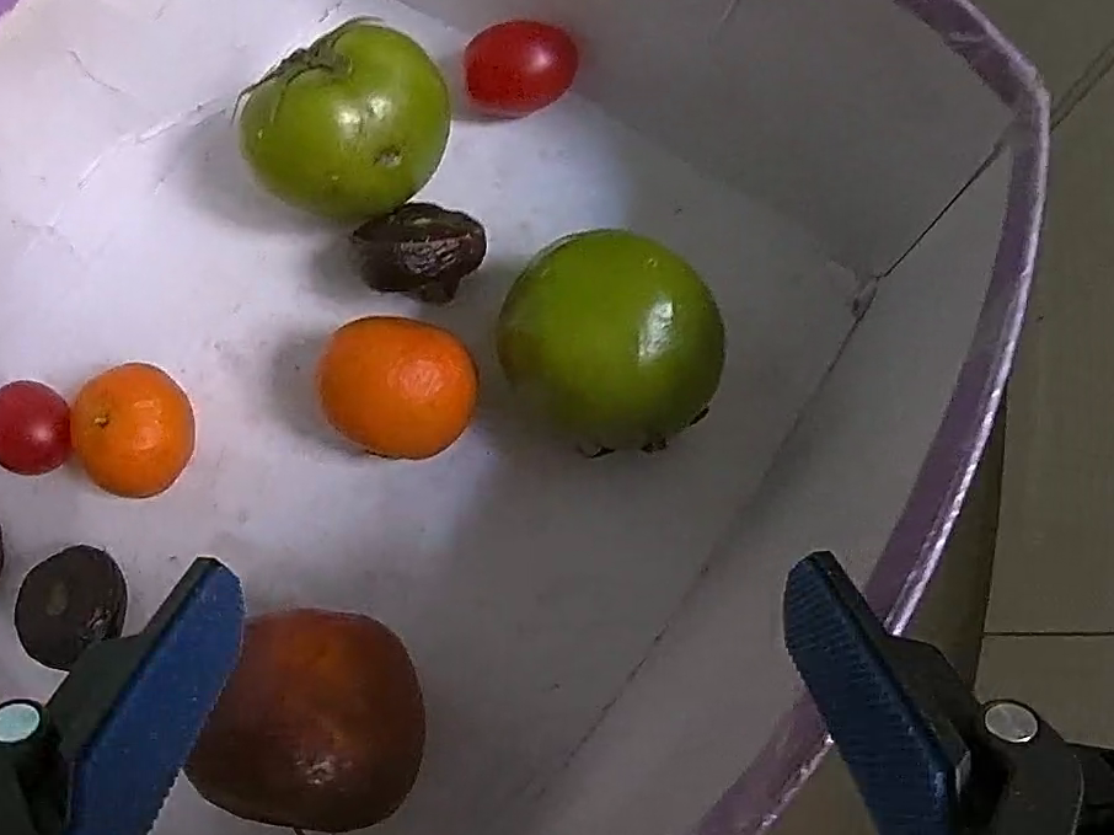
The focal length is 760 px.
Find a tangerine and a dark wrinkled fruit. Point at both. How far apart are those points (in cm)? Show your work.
Tangerine: pixel (392, 379), depth ≈ 20.9 cm
Dark wrinkled fruit: pixel (421, 252), depth ≈ 23.6 cm
Gap across the image ≈ 4.0 cm
Depth gap = 23.6 - 20.9 = 2.7 cm
Total distance = √(gap across the image² + depth gap²) = √(4.0² + 2.7²) = 4.8 cm
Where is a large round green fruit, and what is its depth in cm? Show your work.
Pixel: (611, 335)
Opposite edges: (522, 272), (706, 406)
Span in the image = √((706 - 522)² + (406 - 272)²) = 228 px
Physical span ≈ 6.5 cm
Distance = focal length × physical span / span in the image = 760 × 6.5 / 228 = 21.7 cm
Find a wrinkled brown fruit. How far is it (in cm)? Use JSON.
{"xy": [311, 740], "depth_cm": 16.5}
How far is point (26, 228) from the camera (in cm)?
23.0
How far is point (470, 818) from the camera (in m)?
0.202
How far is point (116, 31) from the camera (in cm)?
21.6
